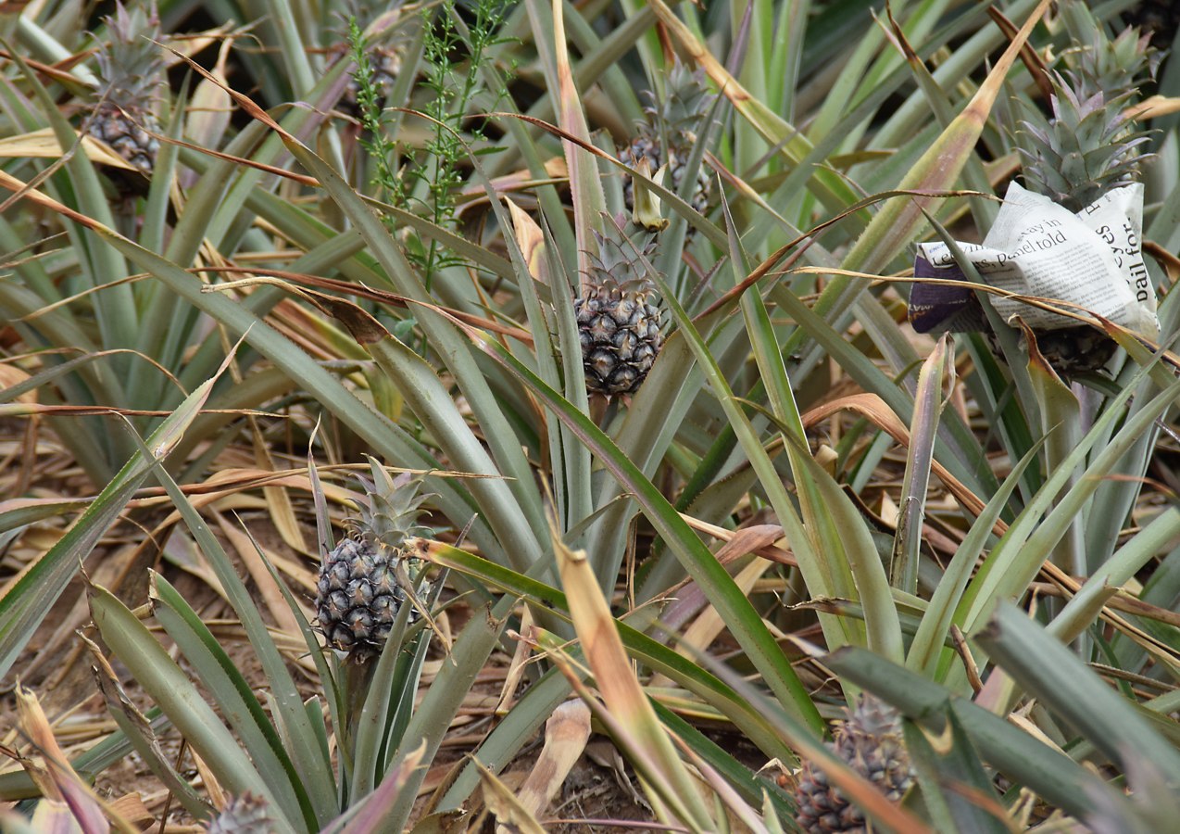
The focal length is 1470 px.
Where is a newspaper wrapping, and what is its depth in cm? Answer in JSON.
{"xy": [1045, 265], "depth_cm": 137.9}
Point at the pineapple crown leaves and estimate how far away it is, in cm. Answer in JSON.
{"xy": [1080, 145], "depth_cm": 143.6}
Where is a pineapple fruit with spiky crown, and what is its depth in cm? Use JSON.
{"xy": [370, 567], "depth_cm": 123.2}
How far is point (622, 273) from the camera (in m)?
1.40
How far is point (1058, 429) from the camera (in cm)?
137.1
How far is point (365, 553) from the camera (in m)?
1.24
